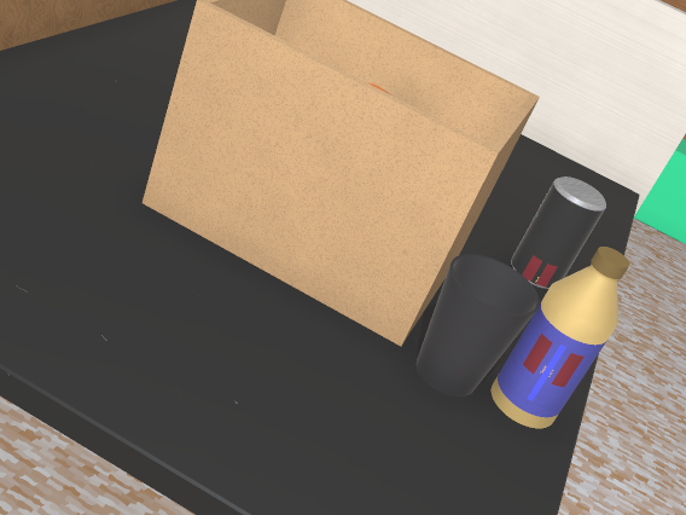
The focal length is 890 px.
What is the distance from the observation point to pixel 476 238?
1106 millimetres

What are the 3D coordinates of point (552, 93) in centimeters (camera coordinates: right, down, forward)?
(33.4, -26.1, 142.0)

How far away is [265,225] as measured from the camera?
86.8 cm

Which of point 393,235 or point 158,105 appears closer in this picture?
point 393,235

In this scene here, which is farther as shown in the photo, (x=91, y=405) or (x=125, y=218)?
(x=125, y=218)

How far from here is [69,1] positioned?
1.149 meters

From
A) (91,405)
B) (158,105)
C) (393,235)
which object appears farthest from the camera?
(158,105)

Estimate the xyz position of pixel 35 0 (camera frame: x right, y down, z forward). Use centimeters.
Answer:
(-37.0, -30.9, 108.5)

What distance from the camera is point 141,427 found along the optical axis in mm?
669

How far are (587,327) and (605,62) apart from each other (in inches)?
28.66

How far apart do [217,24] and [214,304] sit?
0.822 ft

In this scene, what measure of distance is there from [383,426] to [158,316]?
0.709 ft

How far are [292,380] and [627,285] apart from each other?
2014mm

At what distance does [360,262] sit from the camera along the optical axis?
84.5 centimetres

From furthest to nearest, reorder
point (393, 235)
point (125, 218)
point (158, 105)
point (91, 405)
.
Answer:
point (158, 105) → point (125, 218) → point (393, 235) → point (91, 405)

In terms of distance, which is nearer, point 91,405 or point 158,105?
point 91,405

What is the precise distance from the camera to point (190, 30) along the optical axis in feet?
2.671

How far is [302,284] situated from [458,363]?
177 millimetres

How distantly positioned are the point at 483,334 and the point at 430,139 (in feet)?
0.574

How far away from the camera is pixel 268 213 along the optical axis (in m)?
0.861

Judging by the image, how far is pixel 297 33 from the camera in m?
0.983

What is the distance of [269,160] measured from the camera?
0.837 m

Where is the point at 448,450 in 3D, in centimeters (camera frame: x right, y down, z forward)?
(9.1, 16.6, 76.7)
